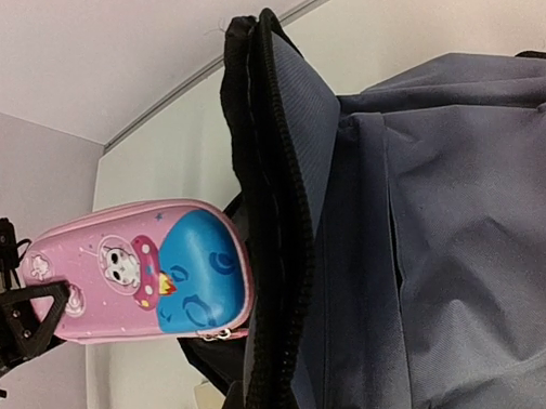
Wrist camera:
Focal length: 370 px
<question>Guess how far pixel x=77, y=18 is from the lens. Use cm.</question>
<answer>approximately 51.9 centimeters</answer>
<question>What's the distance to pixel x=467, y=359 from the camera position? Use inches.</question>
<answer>approximately 8.8 inches</answer>
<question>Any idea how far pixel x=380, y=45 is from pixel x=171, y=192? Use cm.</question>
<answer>approximately 41.4 centimeters</answer>
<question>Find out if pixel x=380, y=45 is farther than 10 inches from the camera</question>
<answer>yes</answer>
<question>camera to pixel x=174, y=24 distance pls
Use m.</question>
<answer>approximately 0.565 meters</answer>
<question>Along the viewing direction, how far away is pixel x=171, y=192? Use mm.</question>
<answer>approximately 630 millimeters</answer>
